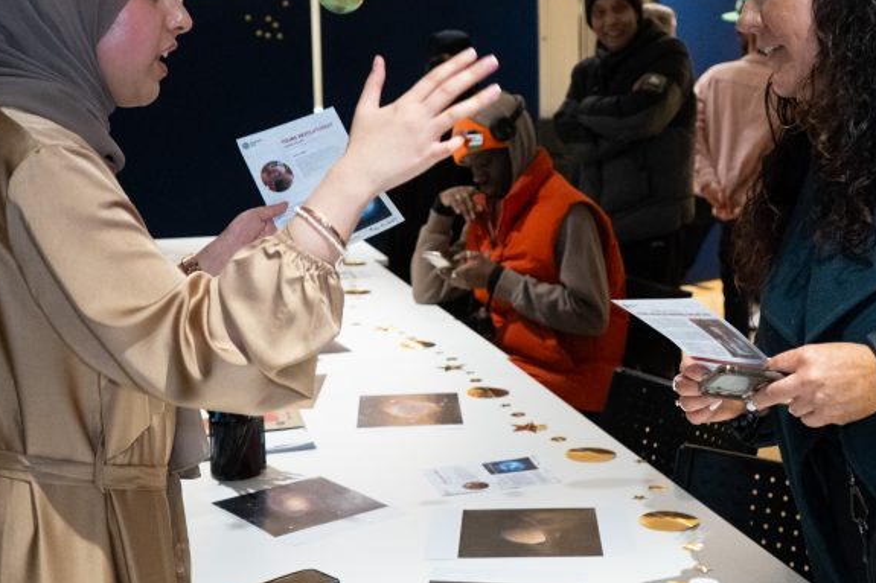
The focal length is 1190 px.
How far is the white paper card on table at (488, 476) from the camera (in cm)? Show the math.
Endpoints: (430, 485), (542, 470)
Real size ≈ 21.0 cm
Size in the image = √((542 − 430)² + (485 − 470)²) = 113 px
Depth = focal length × real size ÷ size in the image = 1190 × 21.0 ÷ 113 = 221.2 cm
